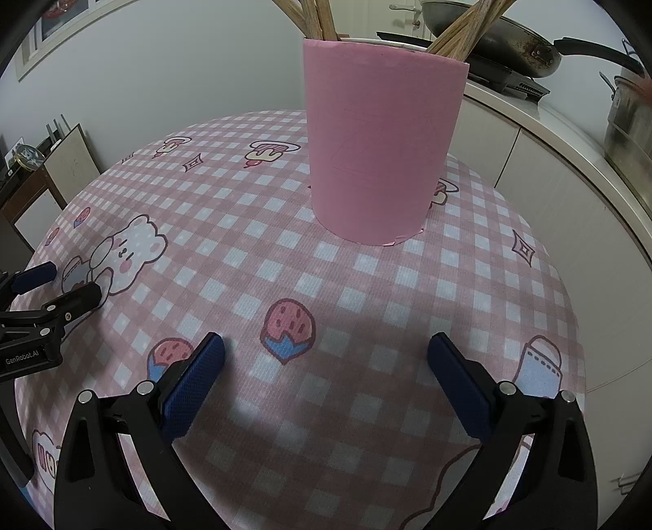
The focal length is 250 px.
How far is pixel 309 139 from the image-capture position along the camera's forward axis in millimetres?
118

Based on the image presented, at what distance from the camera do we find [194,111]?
1.09 meters

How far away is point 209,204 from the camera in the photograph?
6.69 inches

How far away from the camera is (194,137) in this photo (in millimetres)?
249

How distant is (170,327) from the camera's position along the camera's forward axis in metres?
0.12

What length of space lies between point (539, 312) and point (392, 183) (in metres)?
0.12

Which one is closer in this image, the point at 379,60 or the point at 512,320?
the point at 379,60

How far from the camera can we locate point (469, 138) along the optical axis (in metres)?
0.27

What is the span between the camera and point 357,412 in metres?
0.09

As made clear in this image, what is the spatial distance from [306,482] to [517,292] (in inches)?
6.06

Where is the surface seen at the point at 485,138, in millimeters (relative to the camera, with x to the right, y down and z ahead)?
(212, -168, 251)

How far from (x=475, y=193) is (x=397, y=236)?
10.0cm

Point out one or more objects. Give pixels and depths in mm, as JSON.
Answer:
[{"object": "pink cup", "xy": [378, 147], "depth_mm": 95}, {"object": "cloth", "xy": [253, 261], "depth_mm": 140}]

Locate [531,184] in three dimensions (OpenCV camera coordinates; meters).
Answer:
(0.256, -0.102, 0.221)

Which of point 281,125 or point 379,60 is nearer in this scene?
point 379,60

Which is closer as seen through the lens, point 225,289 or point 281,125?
point 225,289

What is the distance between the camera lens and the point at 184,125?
1.12 meters

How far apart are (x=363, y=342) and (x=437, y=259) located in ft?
0.22
